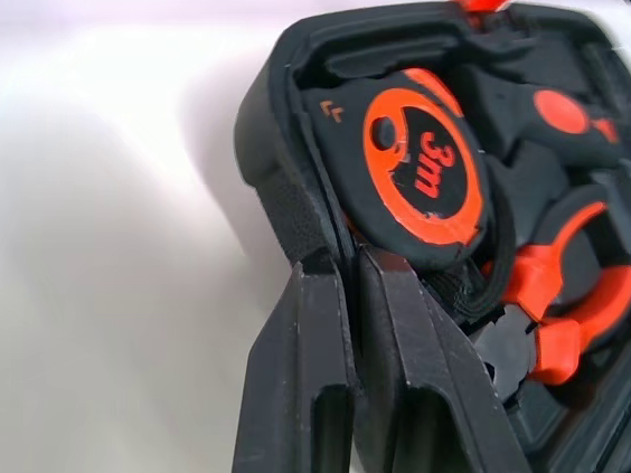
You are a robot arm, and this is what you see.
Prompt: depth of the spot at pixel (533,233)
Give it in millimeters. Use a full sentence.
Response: The spot at pixel (533,233) sits 143 millimeters from the camera.

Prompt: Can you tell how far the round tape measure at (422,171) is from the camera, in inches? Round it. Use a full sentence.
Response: Measured from the camera, the round tape measure at (422,171) is 5 inches away.

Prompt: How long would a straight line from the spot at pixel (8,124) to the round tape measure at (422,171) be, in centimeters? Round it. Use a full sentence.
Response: The distance from the spot at pixel (8,124) to the round tape measure at (422,171) is 12 centimeters.

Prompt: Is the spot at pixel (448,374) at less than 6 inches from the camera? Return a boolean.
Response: true

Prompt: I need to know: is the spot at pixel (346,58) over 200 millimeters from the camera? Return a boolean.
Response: false

